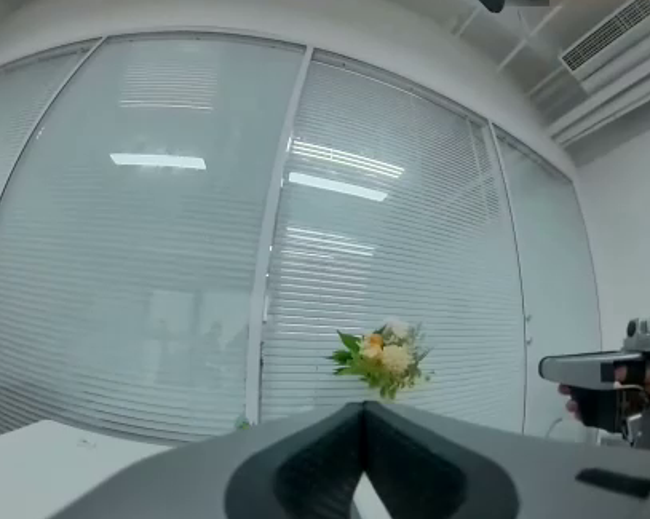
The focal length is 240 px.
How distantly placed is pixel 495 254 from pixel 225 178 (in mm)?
1063

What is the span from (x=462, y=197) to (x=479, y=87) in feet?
3.548

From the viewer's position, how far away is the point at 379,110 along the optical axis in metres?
0.913

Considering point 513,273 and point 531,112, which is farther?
point 531,112

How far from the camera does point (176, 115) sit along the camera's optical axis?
0.672 m

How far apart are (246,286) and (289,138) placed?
481mm

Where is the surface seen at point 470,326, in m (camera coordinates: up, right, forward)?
(-0.241, 0.536, 0.768)

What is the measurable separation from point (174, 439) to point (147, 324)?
12.43 inches

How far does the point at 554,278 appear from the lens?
0.987m

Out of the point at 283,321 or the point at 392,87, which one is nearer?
the point at 283,321

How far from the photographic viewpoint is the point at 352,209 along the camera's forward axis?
77.7 centimetres

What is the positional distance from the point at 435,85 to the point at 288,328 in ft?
4.660

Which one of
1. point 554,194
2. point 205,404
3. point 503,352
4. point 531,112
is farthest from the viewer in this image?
point 531,112

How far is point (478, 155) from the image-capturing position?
1.055 metres

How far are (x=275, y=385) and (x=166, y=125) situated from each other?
0.841 metres

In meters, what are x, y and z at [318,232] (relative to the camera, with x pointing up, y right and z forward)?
(0.082, -0.020, 0.731)

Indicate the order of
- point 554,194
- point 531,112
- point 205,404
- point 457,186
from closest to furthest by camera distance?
point 205,404
point 457,186
point 554,194
point 531,112

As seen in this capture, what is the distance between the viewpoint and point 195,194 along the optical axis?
2.129ft

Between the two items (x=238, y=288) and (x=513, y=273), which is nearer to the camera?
(x=238, y=288)

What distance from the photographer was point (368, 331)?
68.8cm

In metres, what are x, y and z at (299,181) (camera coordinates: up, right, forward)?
(0.243, -0.081, 0.748)

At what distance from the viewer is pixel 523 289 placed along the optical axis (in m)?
0.889

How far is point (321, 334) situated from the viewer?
0.662m
